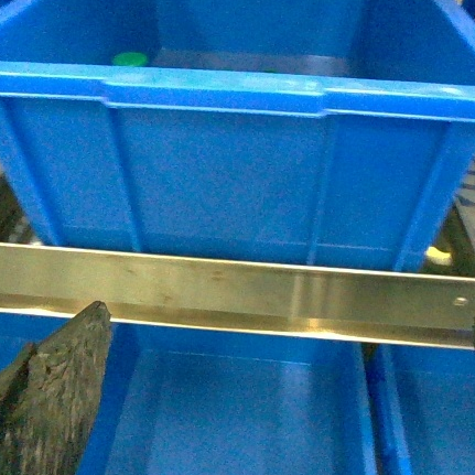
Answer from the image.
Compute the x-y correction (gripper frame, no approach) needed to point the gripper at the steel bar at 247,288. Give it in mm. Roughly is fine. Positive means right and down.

-8, 126

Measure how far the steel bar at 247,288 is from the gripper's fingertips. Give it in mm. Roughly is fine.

210

